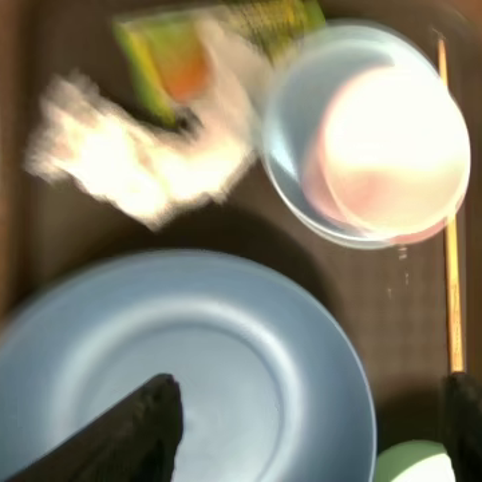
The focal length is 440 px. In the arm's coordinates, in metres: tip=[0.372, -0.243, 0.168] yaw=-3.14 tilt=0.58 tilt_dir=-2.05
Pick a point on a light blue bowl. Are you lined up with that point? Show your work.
Light blue bowl: pixel (347, 48)
Going straight down, the gripper lands at: (221, 312)
Offset right in the picture ≈ 0.064 m
Offset up in the picture ≈ 0.152 m
Picture right, in the arm's axes = (cos(yaw), sin(yaw)) = (cos(-3.14), sin(-3.14)) = (-1.000, -0.002)
Picture up, in the arm's axes = (-sin(yaw), cos(yaw)) = (0.002, -1.000)
Move = offset right × picture right + offset up × picture up = 0.064 × (-1.000, -0.002) + 0.152 × (0.002, -1.000) = (-0.064, -0.152) m
New position = tip + move = (0.372, -0.243) + (-0.064, -0.152) = (0.308, -0.395) m
Length of the move = √((-0.064)² + (-0.152)²) = 0.165 m
Lined up (within 0.02 m)? 0.165 ≥ 0.02, so no
